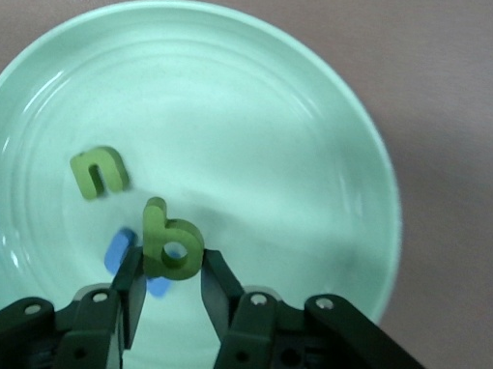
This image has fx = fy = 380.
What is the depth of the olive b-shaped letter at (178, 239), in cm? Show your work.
True span ≈ 2.3 cm
Endpoints: (143, 239), (202, 239)
Span in pixels = 202 - 143 = 59 px
Distance = focal length * true span / span in pixels = 380 * 2.3 / 59 = 14.8 cm
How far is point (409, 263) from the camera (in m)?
0.181
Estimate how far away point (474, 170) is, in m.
0.170
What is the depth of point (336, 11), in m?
0.166
